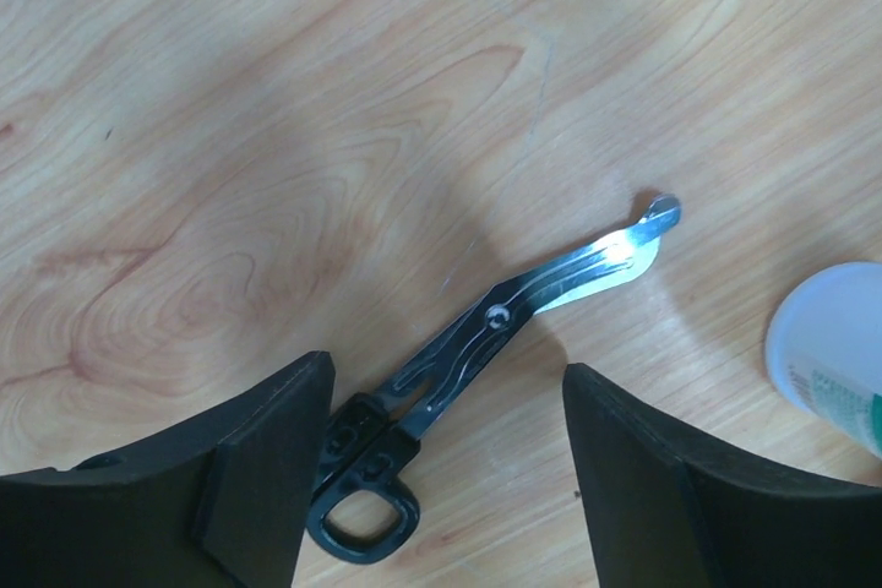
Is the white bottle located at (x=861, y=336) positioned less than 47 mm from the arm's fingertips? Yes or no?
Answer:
No
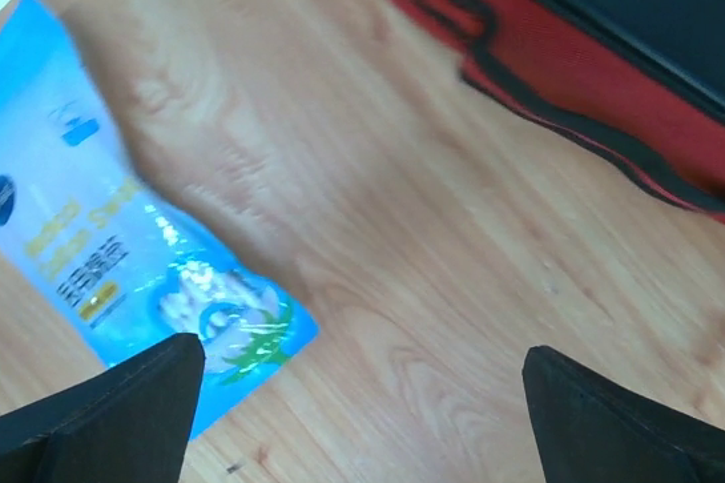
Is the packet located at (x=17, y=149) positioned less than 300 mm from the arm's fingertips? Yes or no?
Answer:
Yes
